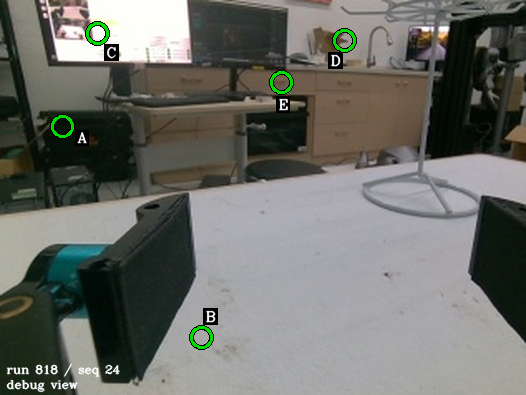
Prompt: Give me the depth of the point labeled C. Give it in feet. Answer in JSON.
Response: {"estimate_ft": 4.9}

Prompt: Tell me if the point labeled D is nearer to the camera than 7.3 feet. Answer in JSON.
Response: {"estimate": false}

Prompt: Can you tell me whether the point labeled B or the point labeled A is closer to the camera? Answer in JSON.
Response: {"estimate": "point labeled B"}

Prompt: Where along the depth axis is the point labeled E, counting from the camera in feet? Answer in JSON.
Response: {"estimate_ft": 8.8}

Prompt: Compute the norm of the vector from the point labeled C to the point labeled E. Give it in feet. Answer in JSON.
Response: {"estimate_ft": 4.7}

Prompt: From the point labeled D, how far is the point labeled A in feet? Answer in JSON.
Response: {"estimate_ft": 7.3}

